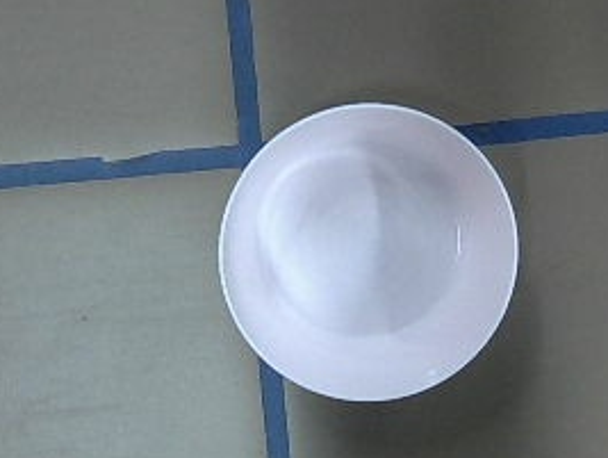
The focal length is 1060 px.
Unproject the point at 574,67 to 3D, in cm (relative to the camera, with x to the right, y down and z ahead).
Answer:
(11.9, -7.1, 45.6)

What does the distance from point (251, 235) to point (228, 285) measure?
0.099ft

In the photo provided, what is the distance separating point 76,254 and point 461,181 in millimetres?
170

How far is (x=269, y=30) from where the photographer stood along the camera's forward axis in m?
0.455

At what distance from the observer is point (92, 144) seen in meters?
0.460

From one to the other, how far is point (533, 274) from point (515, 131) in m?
0.065

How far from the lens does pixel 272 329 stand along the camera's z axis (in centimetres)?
44.7

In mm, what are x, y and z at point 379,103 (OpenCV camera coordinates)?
(30, -50, 416)

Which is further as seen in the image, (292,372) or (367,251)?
(367,251)

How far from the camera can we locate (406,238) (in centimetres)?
46.1

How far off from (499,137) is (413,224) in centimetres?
5.4

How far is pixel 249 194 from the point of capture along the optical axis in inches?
17.27

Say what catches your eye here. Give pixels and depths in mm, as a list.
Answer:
- pink bowl [370,251]: 462 mm

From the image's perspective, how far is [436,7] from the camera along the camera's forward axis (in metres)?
0.453

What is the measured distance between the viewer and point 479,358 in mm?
471

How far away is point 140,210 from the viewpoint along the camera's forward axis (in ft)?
1.521
